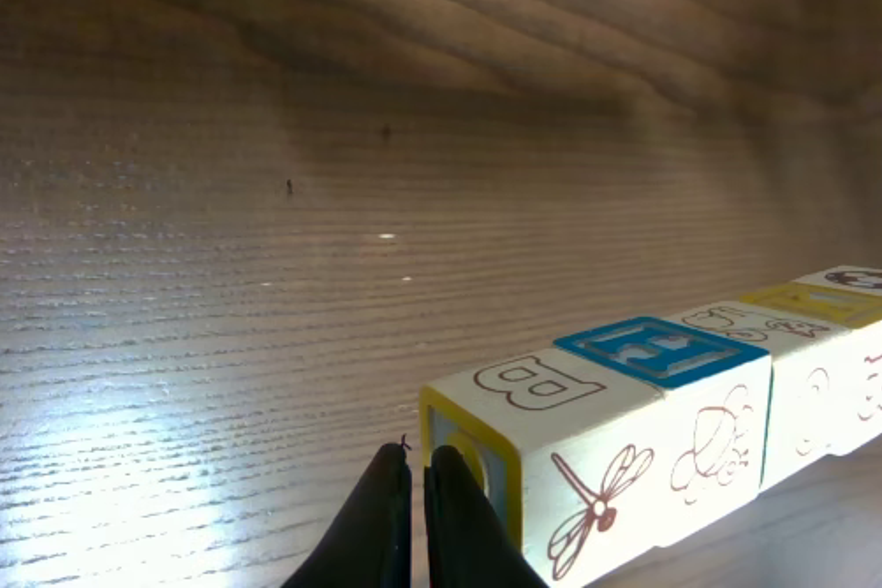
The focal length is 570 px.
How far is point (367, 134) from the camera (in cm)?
19.2
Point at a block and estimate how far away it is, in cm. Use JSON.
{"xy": [604, 428], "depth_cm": 8.9}
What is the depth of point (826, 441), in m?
0.130
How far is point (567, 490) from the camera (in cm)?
8.7
